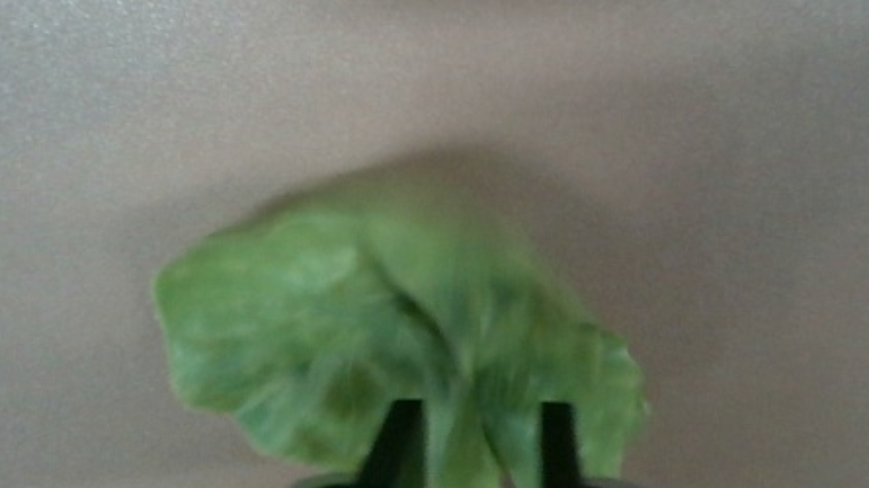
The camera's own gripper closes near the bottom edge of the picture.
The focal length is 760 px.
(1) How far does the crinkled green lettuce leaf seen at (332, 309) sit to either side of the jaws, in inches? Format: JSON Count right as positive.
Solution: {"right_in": -1.3}
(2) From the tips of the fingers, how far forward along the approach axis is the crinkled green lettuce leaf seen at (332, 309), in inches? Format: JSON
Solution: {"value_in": 0.2}
